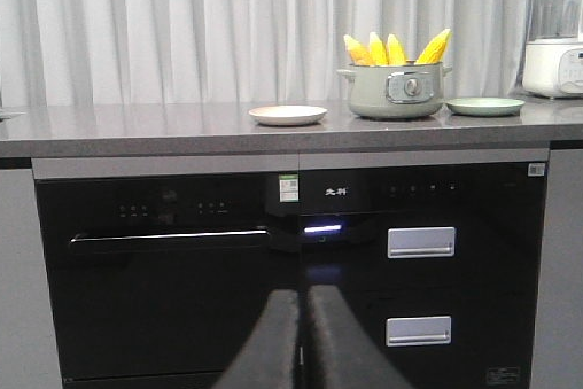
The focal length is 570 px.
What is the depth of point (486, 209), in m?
1.360
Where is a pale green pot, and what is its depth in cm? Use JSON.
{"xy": [395, 93], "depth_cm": 135.1}
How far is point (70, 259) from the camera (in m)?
1.298
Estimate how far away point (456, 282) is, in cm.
140.4
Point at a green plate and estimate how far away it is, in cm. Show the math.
Position in the image: (484, 107)
Opposite edges: (448, 107), (521, 107)
Size in pixels = 521 - 448 = 73 px
Real size ~ 17.6 cm
Distance from the camera = focal length * real size / size in pixels = 570 * 17.6 / 73 = 137.4 cm
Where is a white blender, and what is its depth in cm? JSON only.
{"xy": [565, 39], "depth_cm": 172.2}
